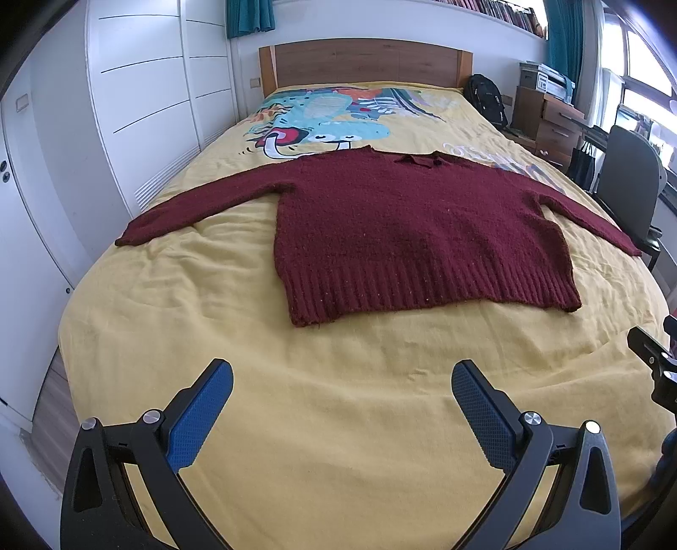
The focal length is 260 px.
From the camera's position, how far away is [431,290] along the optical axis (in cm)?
26.8

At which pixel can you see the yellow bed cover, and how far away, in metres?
[347, 401], 0.206 metres

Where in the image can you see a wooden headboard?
[363,61]

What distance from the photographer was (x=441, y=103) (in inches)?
40.32

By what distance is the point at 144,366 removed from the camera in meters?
0.185

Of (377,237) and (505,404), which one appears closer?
(505,404)

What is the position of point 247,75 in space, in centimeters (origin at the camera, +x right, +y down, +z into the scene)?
(-67.0, -150.3, 132.1)

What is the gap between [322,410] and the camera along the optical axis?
0.647 feet

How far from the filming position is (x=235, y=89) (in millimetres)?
1428

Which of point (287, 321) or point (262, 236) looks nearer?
point (287, 321)

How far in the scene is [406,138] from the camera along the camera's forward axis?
1.823 feet

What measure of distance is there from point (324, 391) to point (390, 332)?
3.45 inches

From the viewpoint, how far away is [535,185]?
35.5 cm

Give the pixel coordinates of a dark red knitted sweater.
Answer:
(415, 228)

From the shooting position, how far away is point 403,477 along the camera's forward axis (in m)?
0.149

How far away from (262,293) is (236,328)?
0.176 feet

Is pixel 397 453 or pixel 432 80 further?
pixel 432 80

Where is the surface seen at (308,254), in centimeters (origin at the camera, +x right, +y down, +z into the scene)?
(-3.9, -3.6, 31.1)

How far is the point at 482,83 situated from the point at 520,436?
6.391ft

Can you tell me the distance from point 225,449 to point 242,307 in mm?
158
